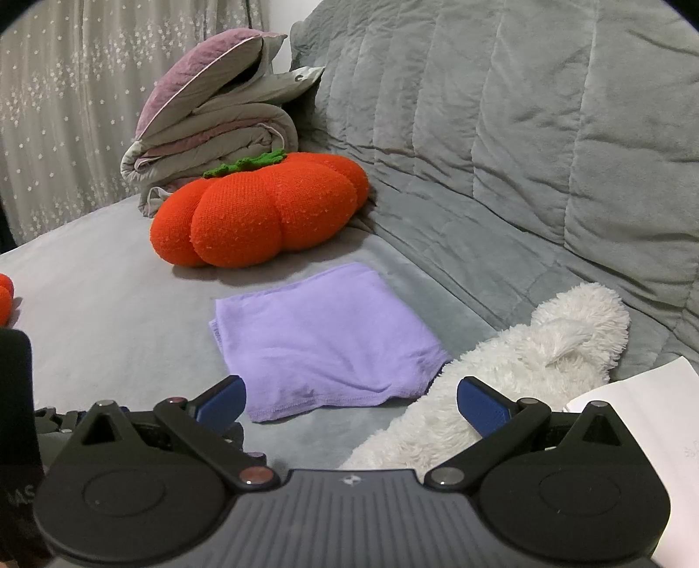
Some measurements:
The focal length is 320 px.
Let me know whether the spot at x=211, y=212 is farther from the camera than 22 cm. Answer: yes
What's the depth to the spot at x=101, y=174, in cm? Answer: 164.9 cm
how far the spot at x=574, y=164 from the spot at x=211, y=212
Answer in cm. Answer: 40.6 cm
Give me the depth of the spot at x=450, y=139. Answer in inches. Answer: 14.6 in
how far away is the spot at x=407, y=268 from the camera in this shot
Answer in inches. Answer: 15.0 in
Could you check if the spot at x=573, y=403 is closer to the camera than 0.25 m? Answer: yes
